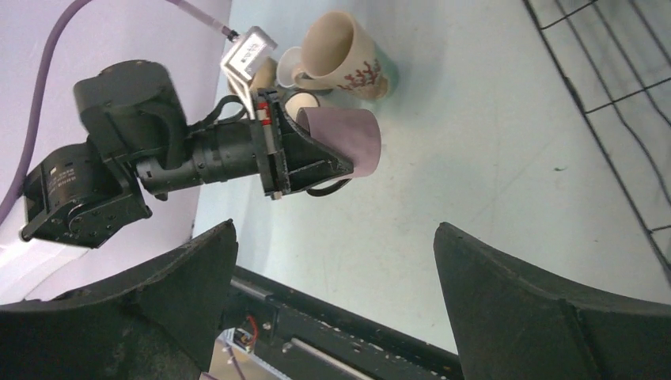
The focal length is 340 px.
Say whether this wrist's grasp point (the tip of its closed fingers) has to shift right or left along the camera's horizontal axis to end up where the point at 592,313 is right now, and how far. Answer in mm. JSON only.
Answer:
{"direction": "right", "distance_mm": 45}

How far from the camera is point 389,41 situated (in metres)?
0.55

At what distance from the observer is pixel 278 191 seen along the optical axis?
33.6 cm

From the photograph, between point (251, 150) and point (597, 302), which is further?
point (251, 150)

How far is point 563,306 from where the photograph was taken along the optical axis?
0.214ft

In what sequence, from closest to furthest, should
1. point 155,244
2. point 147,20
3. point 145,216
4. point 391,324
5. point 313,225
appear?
point 145,216
point 391,324
point 313,225
point 147,20
point 155,244

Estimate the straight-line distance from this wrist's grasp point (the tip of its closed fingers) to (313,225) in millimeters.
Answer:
462

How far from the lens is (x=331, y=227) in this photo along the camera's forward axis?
582 millimetres

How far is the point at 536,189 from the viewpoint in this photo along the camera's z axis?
15.94 inches

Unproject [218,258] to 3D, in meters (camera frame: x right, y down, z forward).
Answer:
(-0.044, 0.025, 0.125)

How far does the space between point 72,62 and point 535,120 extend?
2.716 feet

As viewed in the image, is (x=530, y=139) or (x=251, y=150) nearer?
(x=251, y=150)

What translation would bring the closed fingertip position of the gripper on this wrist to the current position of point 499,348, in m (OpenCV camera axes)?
(0.044, 0.025, -0.060)

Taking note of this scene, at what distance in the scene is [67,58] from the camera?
664mm

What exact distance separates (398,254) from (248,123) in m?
0.30

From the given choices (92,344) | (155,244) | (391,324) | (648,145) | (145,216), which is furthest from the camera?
(155,244)

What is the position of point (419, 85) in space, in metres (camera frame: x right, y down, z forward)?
(0.122, -0.157, 0.512)

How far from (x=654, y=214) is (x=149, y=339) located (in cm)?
44.6

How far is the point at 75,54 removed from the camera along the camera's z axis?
26.43 inches

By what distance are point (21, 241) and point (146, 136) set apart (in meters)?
0.13

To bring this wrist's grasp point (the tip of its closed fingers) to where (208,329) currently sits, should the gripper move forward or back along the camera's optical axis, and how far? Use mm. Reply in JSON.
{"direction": "back", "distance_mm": 34}

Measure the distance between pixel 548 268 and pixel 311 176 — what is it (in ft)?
0.96

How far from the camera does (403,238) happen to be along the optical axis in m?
0.50

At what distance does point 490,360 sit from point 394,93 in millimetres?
487

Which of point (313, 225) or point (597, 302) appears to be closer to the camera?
point (597, 302)

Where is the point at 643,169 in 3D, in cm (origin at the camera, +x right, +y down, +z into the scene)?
(31.5, -2.1, 34.8)

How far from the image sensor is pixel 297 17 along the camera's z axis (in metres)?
0.69
